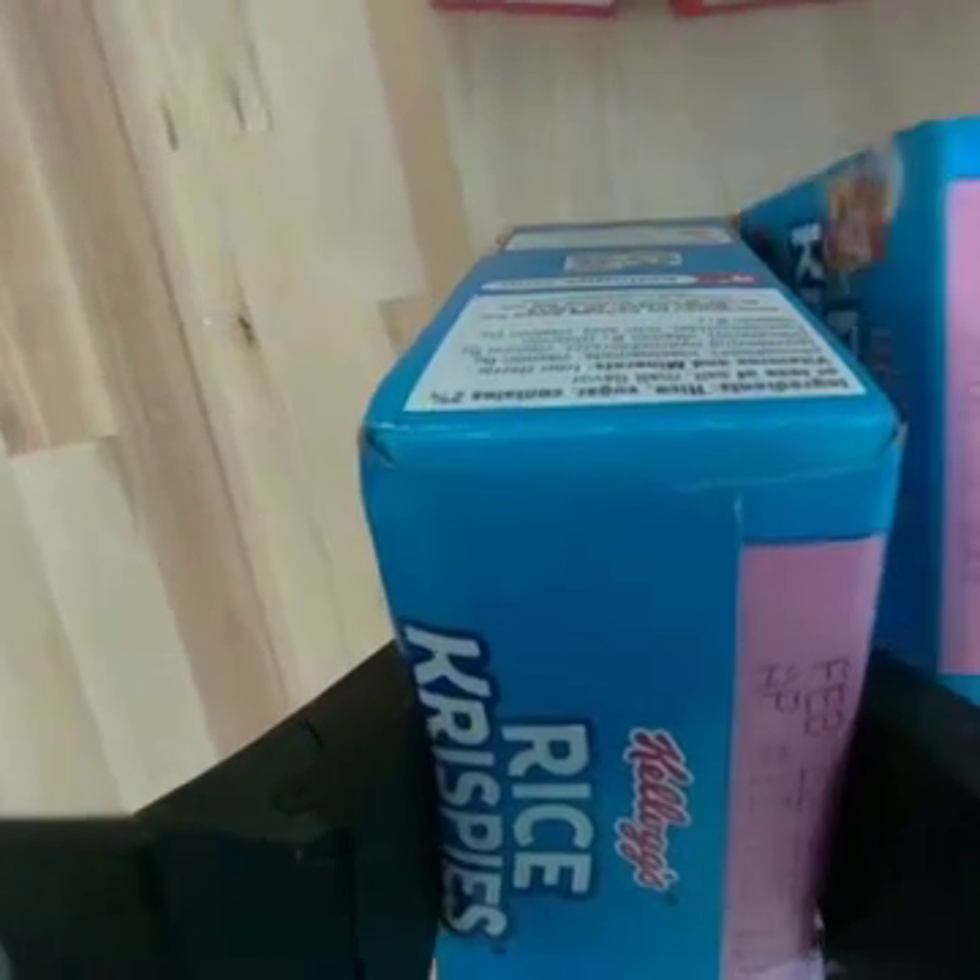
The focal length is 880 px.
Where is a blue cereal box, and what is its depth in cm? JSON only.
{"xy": [627, 450], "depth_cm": 6.3}
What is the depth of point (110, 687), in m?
0.368
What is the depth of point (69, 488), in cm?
35.2
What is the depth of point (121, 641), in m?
0.365
